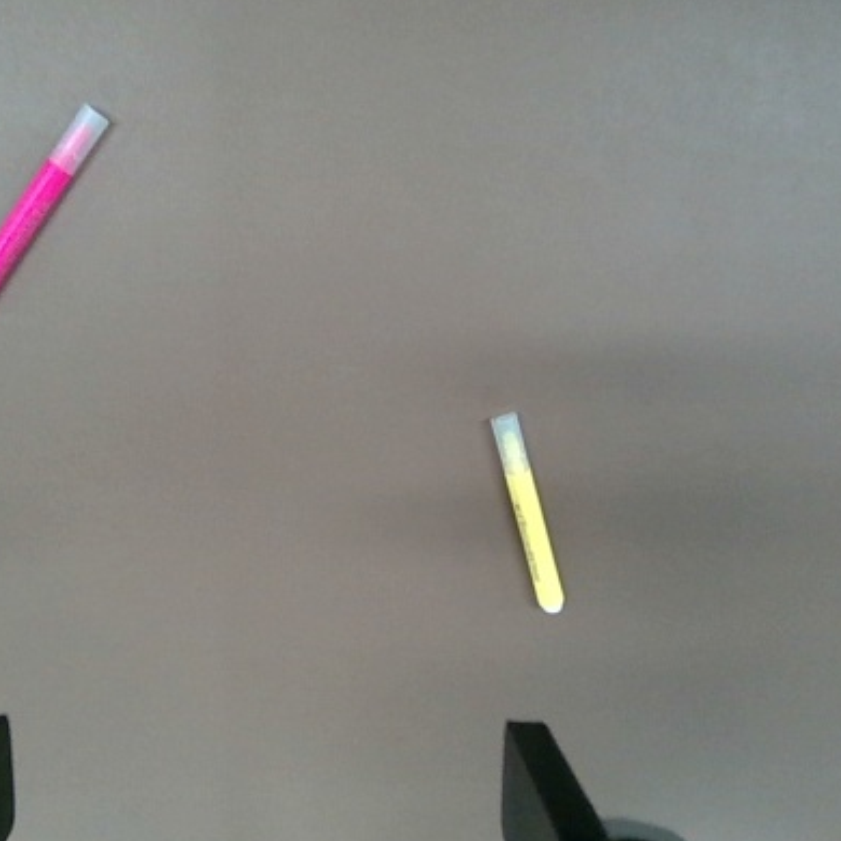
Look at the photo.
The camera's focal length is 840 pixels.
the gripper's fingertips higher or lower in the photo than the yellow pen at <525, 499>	Lower.
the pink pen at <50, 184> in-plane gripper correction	13.1 cm left / 16.1 cm up.
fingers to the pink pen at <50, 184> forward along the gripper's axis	30.1 cm.
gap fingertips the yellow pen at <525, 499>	36.6 cm.
